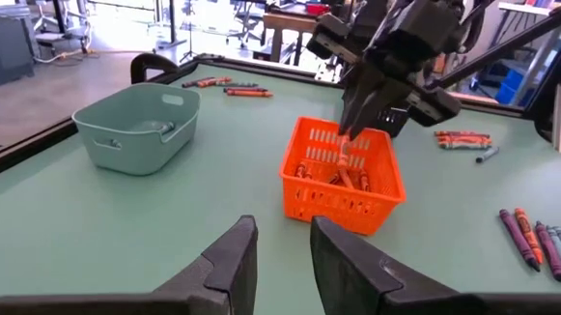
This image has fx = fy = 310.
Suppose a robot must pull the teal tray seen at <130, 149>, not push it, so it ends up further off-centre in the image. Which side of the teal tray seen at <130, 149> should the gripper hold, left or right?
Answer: left
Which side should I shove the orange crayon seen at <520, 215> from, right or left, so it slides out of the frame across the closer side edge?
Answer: left
